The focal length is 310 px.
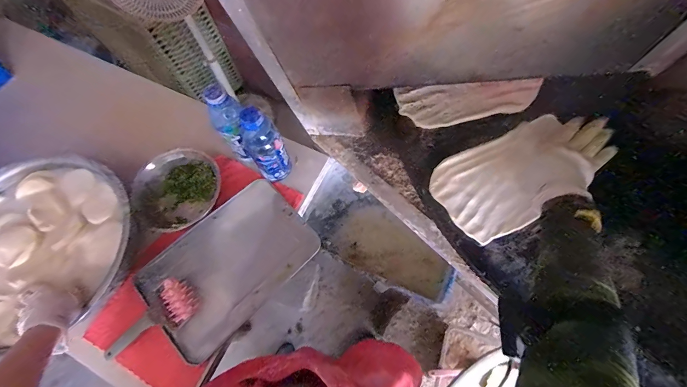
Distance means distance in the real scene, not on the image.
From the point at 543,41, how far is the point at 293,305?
1.070 metres

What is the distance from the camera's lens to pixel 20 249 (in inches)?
23.66

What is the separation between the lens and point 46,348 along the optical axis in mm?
445

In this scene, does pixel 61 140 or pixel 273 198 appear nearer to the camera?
pixel 273 198

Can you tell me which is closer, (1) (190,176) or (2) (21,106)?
(1) (190,176)

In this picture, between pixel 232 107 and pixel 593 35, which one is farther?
pixel 232 107

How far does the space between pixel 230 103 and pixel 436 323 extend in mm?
965

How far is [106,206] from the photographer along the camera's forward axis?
619 millimetres

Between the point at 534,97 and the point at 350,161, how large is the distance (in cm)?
33.8

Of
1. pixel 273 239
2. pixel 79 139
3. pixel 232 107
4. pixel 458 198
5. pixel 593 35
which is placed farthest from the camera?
pixel 79 139

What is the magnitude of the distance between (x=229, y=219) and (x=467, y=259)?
19.21 inches

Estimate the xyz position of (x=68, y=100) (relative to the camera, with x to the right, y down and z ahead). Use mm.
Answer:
(-1054, -358, 1199)

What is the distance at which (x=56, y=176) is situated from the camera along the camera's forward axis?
65.4 centimetres

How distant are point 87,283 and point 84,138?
1.028 m

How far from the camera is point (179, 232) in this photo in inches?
26.38

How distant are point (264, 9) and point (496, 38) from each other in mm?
271

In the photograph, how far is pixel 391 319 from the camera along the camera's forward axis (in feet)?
3.772

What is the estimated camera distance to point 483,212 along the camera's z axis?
19.56 inches

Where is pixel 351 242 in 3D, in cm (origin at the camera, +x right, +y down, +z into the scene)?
(2.5, 14.7, 93.7)

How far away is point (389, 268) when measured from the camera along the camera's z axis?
2.998 feet

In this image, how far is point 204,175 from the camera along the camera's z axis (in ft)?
2.316

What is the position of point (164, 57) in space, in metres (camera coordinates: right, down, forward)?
(-0.722, -0.550, 1.262)

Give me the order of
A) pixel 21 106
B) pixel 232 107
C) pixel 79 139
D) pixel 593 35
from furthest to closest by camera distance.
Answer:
pixel 79 139, pixel 21 106, pixel 232 107, pixel 593 35
